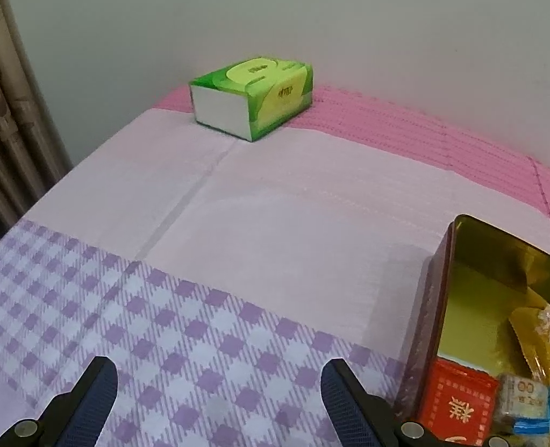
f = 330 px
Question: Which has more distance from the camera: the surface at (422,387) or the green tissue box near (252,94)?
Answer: the green tissue box near (252,94)

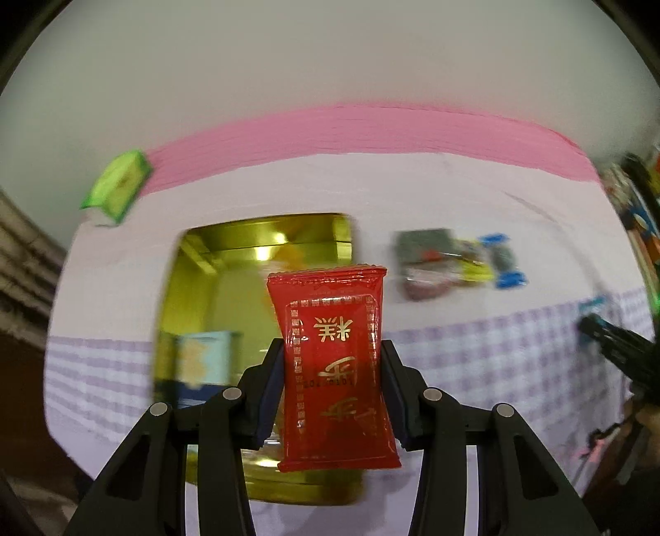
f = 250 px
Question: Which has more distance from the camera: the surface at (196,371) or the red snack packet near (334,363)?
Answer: the surface at (196,371)

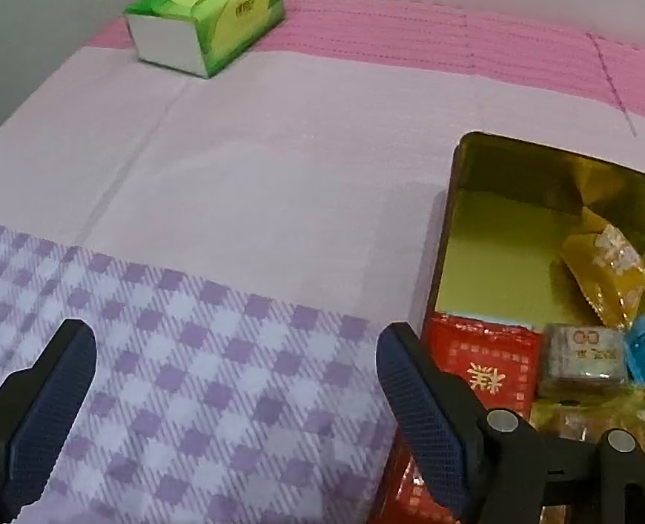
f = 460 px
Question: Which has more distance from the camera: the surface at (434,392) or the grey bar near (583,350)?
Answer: the grey bar near (583,350)

